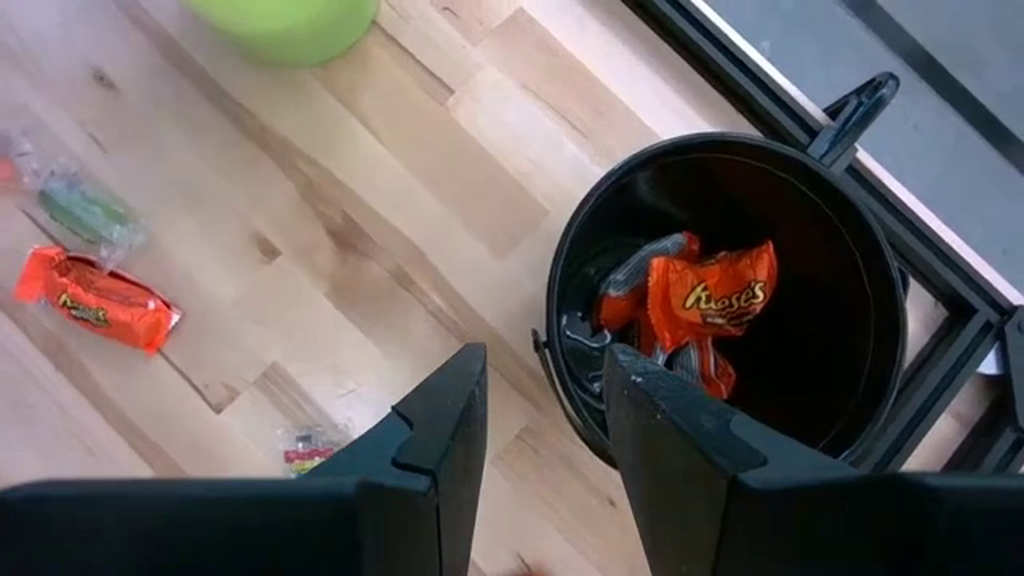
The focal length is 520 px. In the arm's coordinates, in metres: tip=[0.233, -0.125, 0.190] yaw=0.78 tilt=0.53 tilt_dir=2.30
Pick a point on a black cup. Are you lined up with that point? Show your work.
Black cup: pixel (551, 320)
Where the gripper would land: (517, 373)
Error right in the image ≈ 0.007 m
Error up in the image ≈ 0.020 m
Image right, in the arm's axes = (cos(yaw), sin(yaw)) = (cos(0.78), sin(0.78)) = (0.711, 0.703)
Image up, in the arm's axes = (-sin(yaw), cos(yaw)) = (-0.703, 0.711)
Move = error right × image right + error up × image up = 0.007 × (0.711, 0.703) + 0.020 × (-0.703, 0.711) = (-0.009, 0.019) m
Target = tip + move = (0.233, -0.125) + (-0.009, 0.019) = (0.224, -0.106) m
Distance to move = √((-0.009)² + 0.019²) = 0.021 m
Lined up (within 0.02 m)? 0.021 ≥ 0.02, so no
